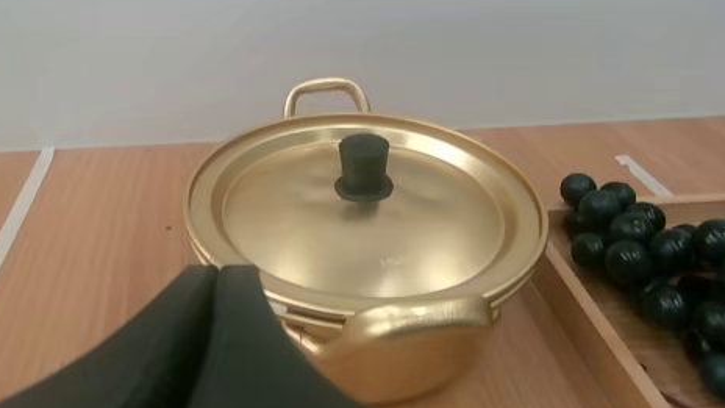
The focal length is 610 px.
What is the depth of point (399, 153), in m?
0.335
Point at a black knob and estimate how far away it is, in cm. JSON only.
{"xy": [363, 168], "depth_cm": 27.7}
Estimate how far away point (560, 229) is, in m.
0.368
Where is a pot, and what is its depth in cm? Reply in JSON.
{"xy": [413, 358], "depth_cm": 24.6}
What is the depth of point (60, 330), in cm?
31.7
